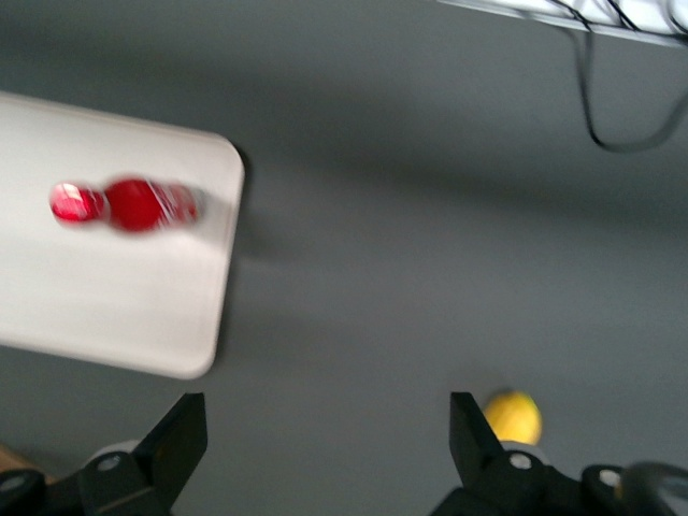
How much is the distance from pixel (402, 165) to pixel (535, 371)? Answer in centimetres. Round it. Looks like 29cm.
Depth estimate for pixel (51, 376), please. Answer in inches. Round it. Looks like 19in.
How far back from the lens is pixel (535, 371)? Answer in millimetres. It's 485mm away.
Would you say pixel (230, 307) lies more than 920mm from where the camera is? No
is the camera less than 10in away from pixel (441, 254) No
